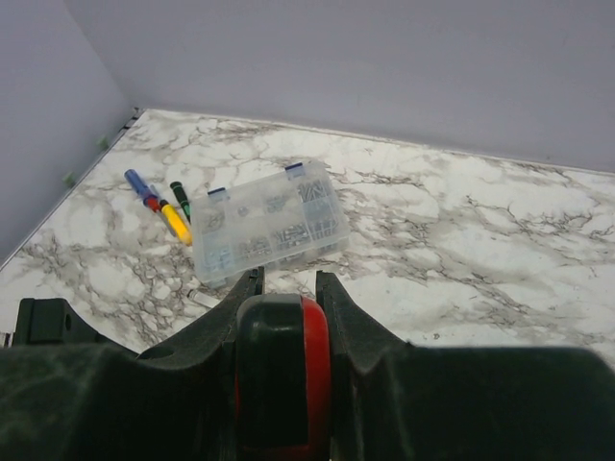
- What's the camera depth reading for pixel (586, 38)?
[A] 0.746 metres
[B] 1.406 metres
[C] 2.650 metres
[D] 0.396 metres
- D
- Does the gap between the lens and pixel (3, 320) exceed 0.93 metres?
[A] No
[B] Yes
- A
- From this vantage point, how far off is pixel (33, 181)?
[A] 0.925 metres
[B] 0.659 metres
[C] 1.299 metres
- B
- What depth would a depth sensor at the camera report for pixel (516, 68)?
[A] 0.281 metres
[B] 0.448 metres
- B
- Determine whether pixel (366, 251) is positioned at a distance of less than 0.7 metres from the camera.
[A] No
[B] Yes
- B
